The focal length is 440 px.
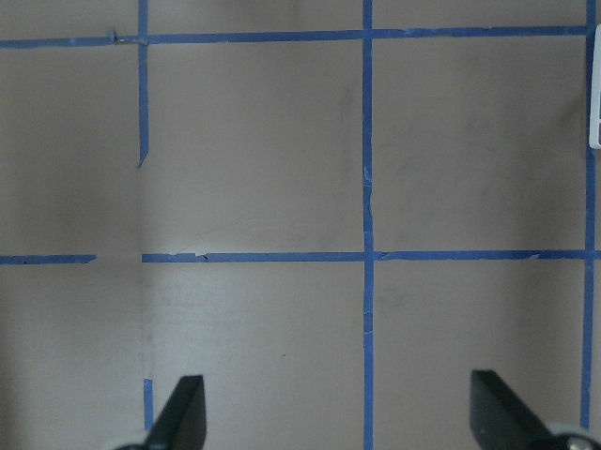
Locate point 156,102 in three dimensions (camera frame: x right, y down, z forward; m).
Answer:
(-0.159, -0.133, 0.474)

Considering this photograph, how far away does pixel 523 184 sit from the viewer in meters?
0.47

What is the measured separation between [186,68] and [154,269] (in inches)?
8.73

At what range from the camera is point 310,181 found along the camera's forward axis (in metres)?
0.47

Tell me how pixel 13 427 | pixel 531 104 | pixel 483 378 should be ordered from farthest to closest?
pixel 13 427, pixel 531 104, pixel 483 378

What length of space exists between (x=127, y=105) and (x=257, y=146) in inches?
5.88

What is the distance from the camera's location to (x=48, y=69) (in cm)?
47.5

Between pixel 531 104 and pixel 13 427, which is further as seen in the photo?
pixel 13 427

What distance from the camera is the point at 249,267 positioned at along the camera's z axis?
48.0 centimetres

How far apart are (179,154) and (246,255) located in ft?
0.43

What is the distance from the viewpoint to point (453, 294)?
47.5 cm

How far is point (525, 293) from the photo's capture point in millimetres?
473

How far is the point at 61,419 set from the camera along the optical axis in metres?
0.49

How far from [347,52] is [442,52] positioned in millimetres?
100

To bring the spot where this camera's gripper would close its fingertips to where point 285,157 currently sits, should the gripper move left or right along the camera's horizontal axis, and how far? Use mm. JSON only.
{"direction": "left", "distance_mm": 30}

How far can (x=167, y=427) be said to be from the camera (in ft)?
0.37

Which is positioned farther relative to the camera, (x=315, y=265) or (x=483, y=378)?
(x=315, y=265)

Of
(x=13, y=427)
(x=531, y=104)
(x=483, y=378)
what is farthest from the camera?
(x=13, y=427)

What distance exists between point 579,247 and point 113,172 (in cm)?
51.3

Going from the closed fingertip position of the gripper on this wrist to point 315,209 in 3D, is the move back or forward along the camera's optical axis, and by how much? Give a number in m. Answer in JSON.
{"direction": "forward", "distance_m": 0.315}

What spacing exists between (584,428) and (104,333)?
1.782ft

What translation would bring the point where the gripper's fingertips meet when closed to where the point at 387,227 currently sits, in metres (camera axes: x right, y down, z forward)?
(0.080, -0.055, 0.314)

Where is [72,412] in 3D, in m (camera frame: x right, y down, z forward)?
(-0.261, 0.214, 0.494)

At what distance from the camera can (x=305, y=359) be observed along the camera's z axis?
19.04 inches

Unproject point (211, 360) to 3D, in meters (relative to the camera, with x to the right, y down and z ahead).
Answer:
(-0.101, 0.151, 0.487)

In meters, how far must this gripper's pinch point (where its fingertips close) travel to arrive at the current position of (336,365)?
0.34
